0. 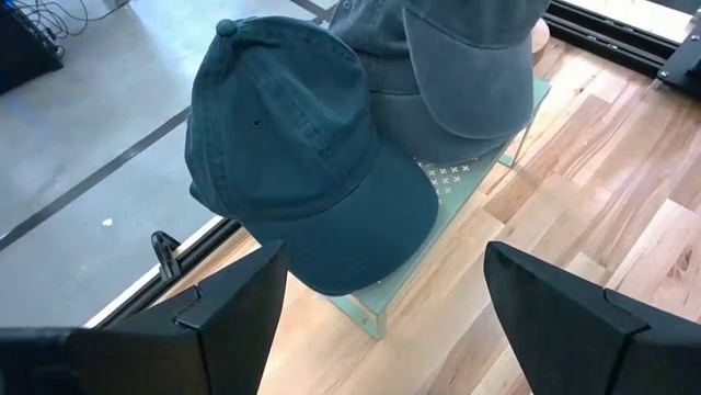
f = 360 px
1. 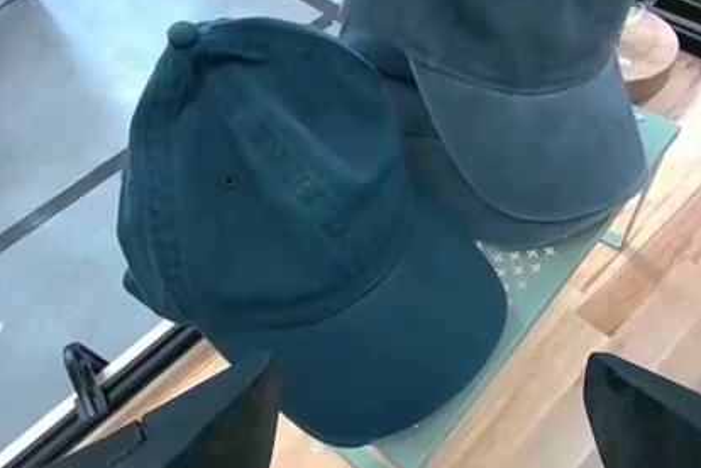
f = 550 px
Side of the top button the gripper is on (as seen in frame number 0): right
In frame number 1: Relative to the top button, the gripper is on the right.
